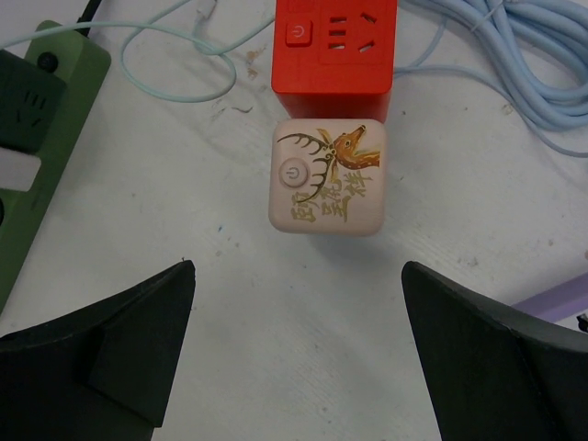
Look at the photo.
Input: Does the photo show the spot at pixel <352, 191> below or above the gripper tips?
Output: Above.
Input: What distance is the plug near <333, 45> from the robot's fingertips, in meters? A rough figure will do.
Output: 0.11
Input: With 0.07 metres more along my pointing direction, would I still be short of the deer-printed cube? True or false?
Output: False.
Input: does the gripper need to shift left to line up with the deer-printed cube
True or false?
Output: False.
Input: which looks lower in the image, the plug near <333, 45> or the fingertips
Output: The fingertips.
